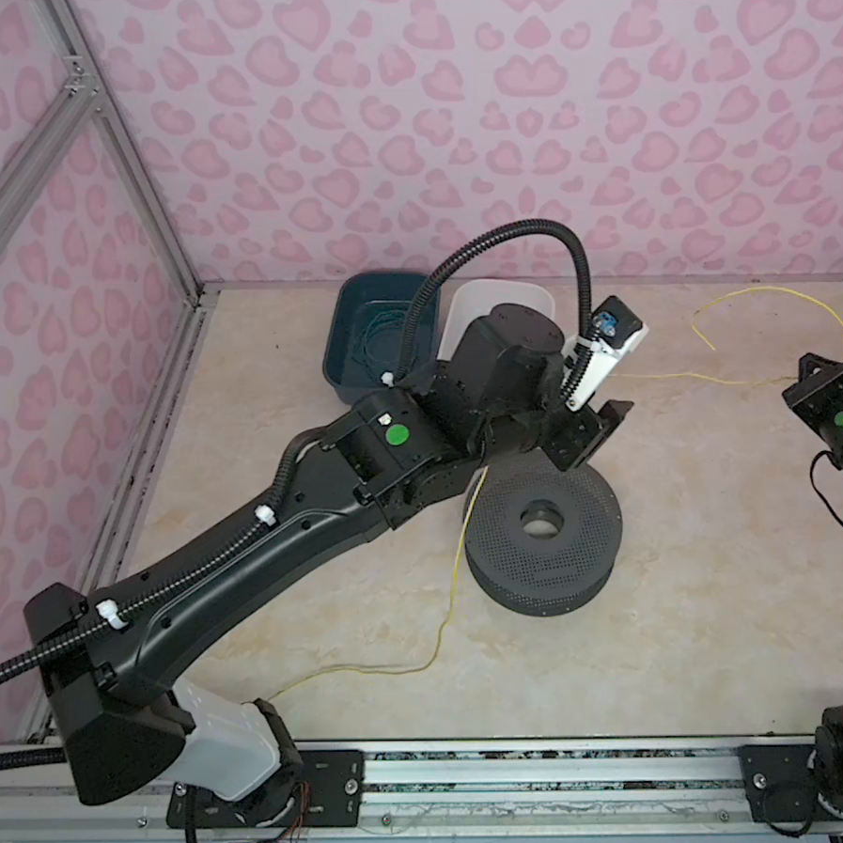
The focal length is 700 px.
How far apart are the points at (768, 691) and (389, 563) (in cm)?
48.1
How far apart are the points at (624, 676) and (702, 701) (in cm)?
9.1
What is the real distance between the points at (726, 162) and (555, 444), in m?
0.687
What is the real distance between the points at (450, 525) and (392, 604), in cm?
12.5
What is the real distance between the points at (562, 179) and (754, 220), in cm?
33.7
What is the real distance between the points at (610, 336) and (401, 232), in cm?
71.0
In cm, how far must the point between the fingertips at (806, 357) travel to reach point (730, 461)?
28.2
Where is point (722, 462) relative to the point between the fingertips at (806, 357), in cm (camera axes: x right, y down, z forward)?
-1.4, 15.5, 23.9
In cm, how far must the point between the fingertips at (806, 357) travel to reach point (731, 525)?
29.3
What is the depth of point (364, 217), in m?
1.162
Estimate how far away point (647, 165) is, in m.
1.090
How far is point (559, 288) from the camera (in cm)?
123.5
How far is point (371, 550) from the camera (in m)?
0.921
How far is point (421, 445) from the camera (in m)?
0.458
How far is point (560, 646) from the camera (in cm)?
84.9
